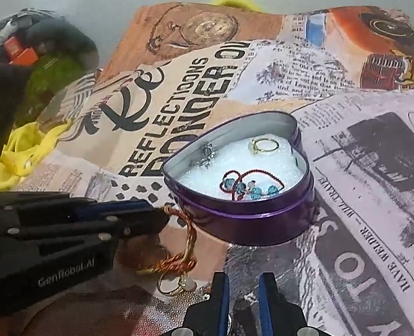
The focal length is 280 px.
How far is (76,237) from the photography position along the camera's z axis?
4.93 inches

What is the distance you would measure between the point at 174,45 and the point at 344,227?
525mm

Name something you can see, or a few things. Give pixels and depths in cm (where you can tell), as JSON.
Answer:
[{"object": "small ring", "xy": [175, 286]}, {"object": "purple heart-shaped tin", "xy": [261, 227], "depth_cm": 14.2}]

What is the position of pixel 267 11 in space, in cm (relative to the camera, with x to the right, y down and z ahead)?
(27.6, -81.3, 121.9)

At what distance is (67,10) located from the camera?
1391 mm

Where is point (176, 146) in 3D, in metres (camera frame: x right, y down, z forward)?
(-0.030, -0.022, 0.268)

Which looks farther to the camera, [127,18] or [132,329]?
[127,18]

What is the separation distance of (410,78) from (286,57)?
0.18 metres

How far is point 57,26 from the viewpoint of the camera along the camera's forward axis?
4.329 feet

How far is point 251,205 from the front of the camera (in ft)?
0.44

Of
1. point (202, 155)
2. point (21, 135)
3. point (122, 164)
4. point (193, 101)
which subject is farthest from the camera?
point (21, 135)

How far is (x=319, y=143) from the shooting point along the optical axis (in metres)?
0.20

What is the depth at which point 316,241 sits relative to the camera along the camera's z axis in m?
0.14

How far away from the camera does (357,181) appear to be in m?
0.16

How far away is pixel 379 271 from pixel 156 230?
14.3 centimetres

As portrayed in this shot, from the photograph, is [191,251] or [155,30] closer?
[191,251]

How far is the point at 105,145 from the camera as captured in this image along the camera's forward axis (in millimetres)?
293

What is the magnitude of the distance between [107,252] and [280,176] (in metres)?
0.11
